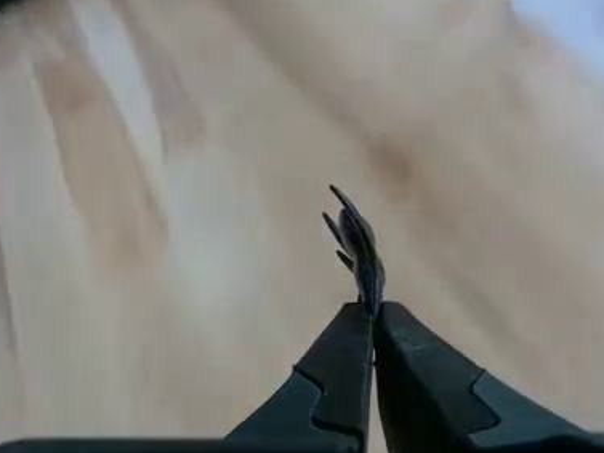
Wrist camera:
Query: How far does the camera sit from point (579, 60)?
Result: 243 mm
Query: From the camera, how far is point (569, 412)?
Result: 161 mm
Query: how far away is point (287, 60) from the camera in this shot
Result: 309 mm
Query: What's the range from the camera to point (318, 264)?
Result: 221 mm
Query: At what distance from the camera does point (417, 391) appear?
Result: 73 mm
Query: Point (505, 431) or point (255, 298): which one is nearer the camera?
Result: point (505, 431)
